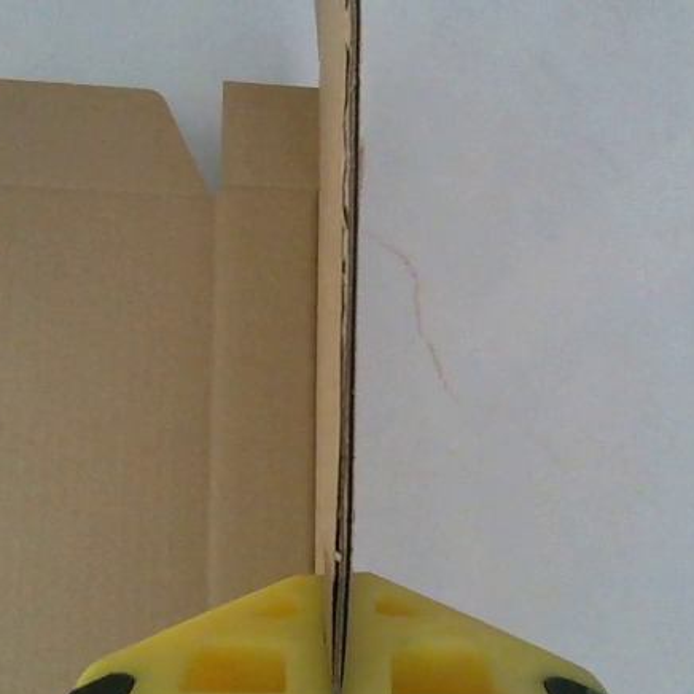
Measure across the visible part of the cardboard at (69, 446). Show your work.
Real size ~ 25.0 cm
Endpoints: (69, 86), (69, 685)
Size in the image = 685 - 86 = 599 px
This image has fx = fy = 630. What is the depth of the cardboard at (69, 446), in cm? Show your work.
Depth = focal length * real size / size in the image = 630 * 25.0 / 599 = 26.3 cm
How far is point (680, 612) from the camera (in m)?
0.307
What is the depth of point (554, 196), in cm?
34.5
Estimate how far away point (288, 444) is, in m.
0.265
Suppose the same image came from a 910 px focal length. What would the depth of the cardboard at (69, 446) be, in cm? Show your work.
Depth = focal length * real size / size in the image = 910 * 25.0 / 599 = 38.0 cm
